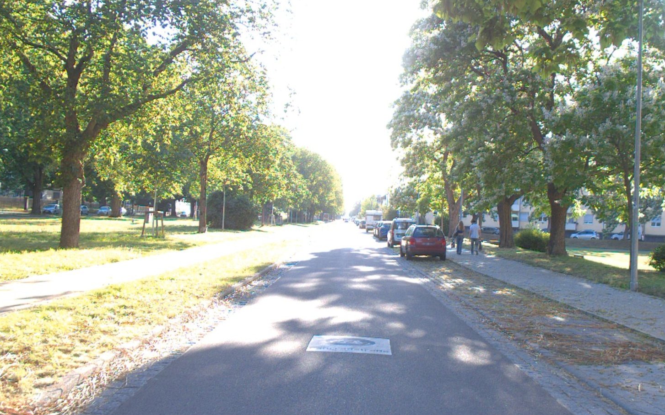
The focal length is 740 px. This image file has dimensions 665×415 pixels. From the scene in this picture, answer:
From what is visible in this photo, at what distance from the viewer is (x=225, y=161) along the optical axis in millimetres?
44325

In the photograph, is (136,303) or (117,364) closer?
(117,364)

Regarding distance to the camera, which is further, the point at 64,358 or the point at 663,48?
the point at 663,48

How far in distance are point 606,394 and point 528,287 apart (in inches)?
458

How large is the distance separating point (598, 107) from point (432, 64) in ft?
27.3

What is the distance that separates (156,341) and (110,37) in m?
12.0

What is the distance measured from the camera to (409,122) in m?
54.9

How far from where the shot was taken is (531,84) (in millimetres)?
26966

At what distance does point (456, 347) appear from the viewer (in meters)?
9.26

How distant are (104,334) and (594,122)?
20257 millimetres

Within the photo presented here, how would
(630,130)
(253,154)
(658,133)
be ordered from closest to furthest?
1. (630,130)
2. (658,133)
3. (253,154)

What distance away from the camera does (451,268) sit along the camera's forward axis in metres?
27.1

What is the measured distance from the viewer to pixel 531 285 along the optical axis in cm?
1908

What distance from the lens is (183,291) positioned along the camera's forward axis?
13.9m

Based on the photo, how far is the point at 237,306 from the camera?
1289 centimetres

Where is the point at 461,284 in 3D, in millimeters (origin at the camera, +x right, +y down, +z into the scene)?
(3442, 1968, 19564)

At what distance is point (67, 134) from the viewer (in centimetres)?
2217

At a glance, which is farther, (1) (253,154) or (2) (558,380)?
(1) (253,154)

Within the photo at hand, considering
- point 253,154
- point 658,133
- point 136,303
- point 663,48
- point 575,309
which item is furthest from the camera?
point 253,154

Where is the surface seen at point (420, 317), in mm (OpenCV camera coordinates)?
(1460, 1742, 12151)

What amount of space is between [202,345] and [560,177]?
18.1 m

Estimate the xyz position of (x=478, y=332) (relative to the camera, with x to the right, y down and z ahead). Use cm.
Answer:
(214, 175, 1074)

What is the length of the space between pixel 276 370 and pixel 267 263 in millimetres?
17247
